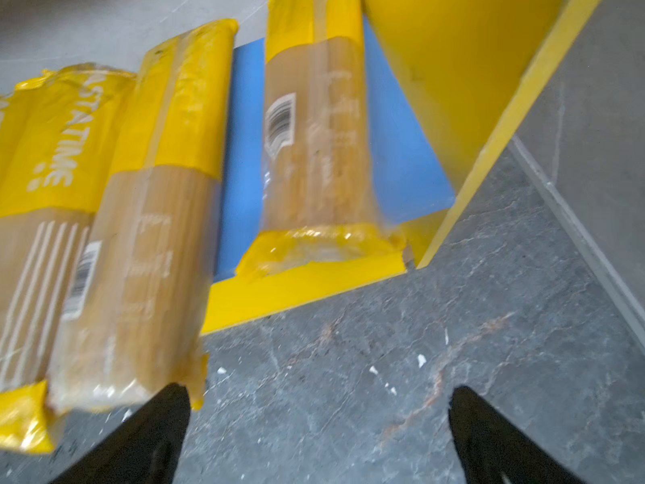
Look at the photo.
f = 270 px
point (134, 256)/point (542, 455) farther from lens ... Point (134, 256).
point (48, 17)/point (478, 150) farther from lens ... Point (48, 17).
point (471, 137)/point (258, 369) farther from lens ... Point (258, 369).
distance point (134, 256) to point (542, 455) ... 17.4 centimeters.
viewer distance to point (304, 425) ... 26.1 centimeters.
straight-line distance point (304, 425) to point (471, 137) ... 26.5 centimeters.
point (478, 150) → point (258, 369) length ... 26.8 centimeters.
